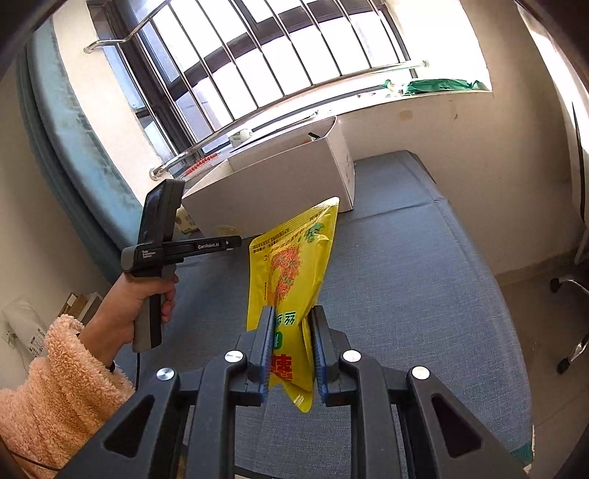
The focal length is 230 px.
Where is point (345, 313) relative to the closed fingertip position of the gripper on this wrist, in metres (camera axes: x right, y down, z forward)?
(0.052, 0.019, 0.079)

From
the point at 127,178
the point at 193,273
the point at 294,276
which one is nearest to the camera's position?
the point at 294,276

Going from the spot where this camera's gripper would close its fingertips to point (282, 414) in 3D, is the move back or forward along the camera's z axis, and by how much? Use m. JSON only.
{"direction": "forward", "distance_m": 0.025}

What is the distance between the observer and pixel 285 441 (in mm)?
134

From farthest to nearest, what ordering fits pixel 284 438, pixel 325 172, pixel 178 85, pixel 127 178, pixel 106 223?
pixel 178 85, pixel 127 178, pixel 106 223, pixel 325 172, pixel 284 438

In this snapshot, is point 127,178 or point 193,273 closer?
point 193,273

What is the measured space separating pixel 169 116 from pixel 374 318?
131.6 cm

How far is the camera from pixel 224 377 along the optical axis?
6.4cm

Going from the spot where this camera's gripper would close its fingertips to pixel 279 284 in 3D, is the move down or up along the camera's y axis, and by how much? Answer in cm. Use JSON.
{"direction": "up", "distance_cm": 2.2}

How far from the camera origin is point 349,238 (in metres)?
0.287

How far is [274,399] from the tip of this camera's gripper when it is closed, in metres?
0.098

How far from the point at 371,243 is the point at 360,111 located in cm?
34.6

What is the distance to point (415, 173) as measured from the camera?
33.9 centimetres

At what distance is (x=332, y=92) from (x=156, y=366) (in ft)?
3.620

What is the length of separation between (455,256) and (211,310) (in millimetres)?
310

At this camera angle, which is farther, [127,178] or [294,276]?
[127,178]

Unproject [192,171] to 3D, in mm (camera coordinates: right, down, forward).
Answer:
(-383, -326, 787)

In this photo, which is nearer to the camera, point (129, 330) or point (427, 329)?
point (427, 329)

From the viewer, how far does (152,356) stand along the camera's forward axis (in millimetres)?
268

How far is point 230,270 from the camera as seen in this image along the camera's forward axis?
0.349m

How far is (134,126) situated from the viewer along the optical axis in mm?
724

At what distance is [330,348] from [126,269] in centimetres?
23.2

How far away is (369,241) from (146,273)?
26.6 cm

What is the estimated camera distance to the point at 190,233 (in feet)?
1.904

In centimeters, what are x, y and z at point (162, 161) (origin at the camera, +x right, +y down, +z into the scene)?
(-61.7, -45.4, 90.3)

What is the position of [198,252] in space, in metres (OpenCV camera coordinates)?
(-0.109, -0.003, 0.254)

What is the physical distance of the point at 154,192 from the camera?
25.2 cm
